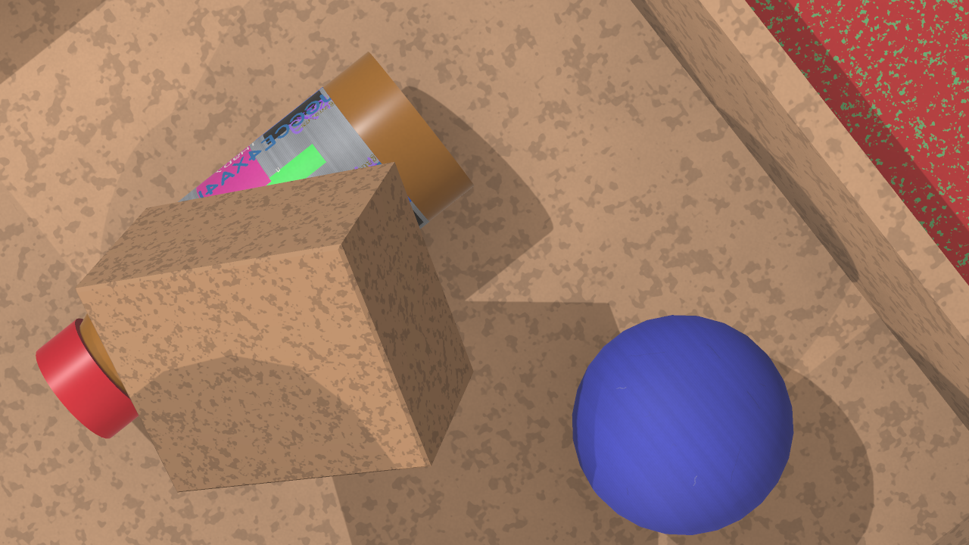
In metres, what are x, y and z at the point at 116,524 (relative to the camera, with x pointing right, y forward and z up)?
(-0.102, 0.425, -0.070)

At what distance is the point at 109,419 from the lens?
15.43 inches

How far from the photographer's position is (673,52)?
420mm

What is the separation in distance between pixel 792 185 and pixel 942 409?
7.9cm

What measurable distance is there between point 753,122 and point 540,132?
62mm

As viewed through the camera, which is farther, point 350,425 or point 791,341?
point 791,341

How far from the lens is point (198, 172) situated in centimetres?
42.2

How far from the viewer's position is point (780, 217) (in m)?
0.423

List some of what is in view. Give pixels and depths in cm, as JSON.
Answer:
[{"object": "ball", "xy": [682, 425], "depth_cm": 36.8}]

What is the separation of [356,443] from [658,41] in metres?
0.152

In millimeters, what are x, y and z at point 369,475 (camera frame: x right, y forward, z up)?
(-32, 424, -57)

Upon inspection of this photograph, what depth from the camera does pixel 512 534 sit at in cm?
42.5

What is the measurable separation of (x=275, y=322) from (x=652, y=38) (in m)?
0.151

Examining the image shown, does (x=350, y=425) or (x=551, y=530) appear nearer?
(x=350, y=425)

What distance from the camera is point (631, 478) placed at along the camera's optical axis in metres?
0.375

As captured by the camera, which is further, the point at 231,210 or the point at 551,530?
the point at 551,530

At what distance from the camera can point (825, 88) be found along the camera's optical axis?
16.73 inches

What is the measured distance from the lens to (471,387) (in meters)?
0.424
